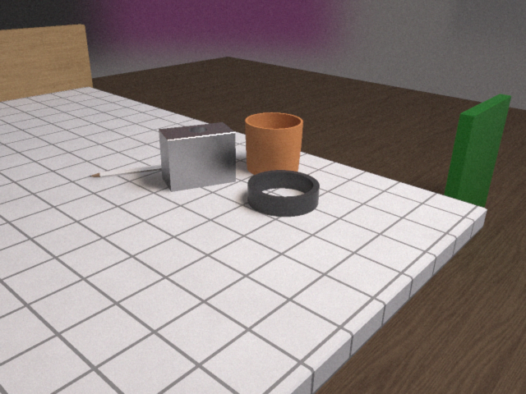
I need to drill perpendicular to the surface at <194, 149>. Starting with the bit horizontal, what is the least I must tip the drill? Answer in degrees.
0
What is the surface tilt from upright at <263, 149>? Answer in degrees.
2
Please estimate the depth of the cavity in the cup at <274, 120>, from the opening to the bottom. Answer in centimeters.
7.1
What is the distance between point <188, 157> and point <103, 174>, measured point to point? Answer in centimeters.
13.5
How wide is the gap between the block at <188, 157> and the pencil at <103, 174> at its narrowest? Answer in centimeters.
2.7
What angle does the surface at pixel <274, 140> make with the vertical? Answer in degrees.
1
